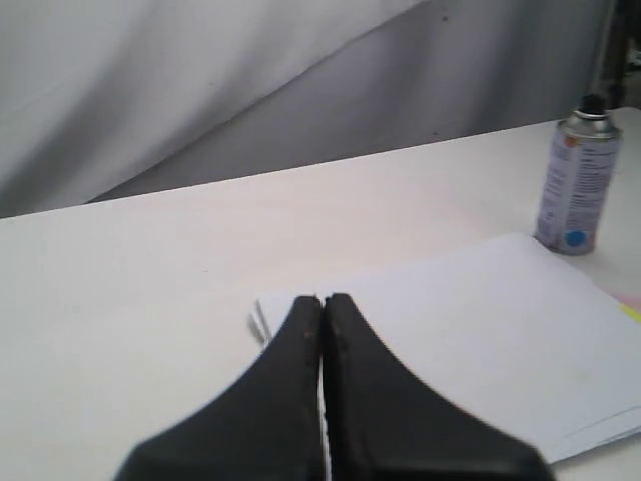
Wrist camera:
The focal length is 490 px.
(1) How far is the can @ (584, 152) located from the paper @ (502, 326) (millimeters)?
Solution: Approximately 188 mm
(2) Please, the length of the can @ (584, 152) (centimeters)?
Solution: Approximately 16.2 cm
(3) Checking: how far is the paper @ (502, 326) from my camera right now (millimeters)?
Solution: Approximately 431 mm
